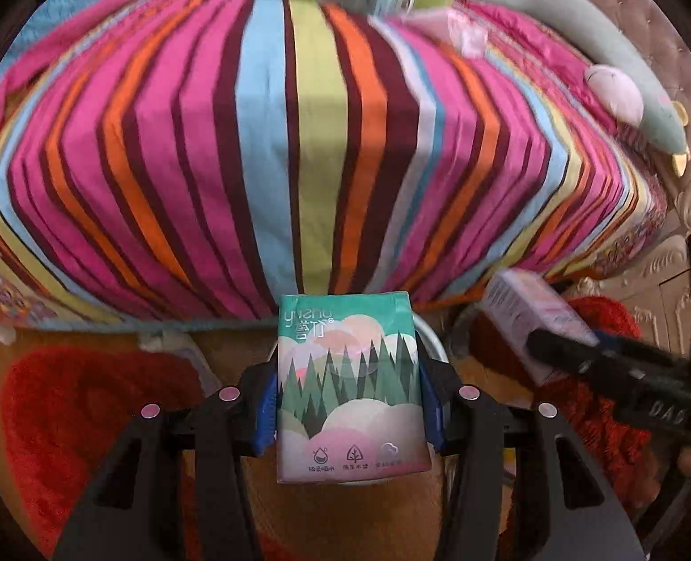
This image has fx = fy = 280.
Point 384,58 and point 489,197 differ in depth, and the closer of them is point 384,58.
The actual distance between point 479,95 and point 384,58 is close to 3.2 in.
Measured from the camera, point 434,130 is 6.3 in away.
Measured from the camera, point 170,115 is 4.6 in away.
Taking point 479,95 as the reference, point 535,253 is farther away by 6.9 in.
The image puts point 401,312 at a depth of 4.1 in.
